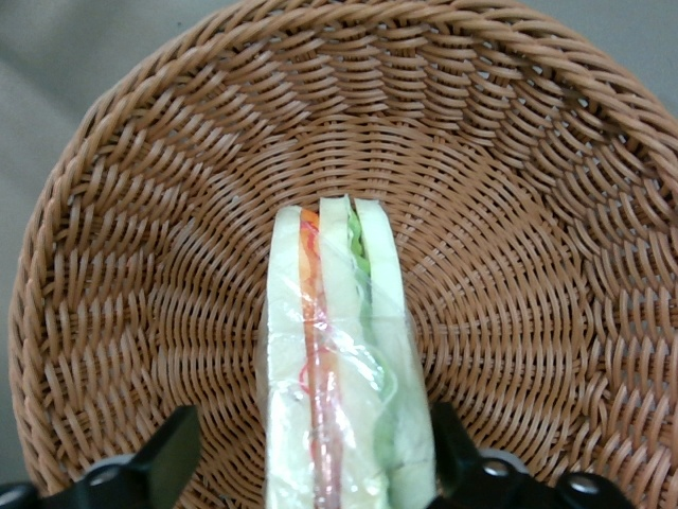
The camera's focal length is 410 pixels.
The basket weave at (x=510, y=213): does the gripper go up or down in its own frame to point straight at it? Up.
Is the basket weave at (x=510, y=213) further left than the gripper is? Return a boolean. False
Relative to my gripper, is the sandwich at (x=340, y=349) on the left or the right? Right.
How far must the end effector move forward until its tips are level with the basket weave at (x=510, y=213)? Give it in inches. 1.6 in.
